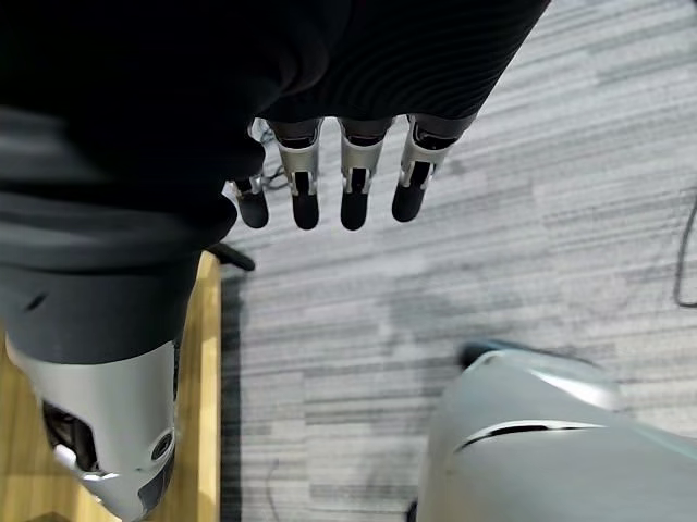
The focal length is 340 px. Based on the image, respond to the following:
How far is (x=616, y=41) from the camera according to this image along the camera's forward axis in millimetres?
617

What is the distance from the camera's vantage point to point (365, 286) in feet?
2.235

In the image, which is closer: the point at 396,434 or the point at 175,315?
the point at 175,315

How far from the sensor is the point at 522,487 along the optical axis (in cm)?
12.8

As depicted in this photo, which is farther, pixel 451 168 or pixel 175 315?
pixel 451 168

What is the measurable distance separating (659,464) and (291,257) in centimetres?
65.6

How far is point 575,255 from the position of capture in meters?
0.584

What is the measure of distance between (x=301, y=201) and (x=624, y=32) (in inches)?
32.09

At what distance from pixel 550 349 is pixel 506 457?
0.508m

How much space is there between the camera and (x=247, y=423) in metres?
0.720

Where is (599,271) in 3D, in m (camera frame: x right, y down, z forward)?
(0.443, -0.010, 0.571)

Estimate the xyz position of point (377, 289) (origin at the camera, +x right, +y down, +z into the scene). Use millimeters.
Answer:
(89, 24, 673)

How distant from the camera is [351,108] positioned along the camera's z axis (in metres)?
0.080

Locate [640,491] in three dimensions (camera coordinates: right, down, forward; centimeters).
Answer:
(10.2, 7.1, 11.2)

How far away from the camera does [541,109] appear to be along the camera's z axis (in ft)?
2.088

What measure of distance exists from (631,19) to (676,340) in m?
0.579

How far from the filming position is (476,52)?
0.067 metres

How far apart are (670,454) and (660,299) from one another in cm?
55.4

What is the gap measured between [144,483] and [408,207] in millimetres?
143

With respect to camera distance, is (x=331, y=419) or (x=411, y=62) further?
(x=331, y=419)

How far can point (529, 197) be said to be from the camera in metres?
0.618
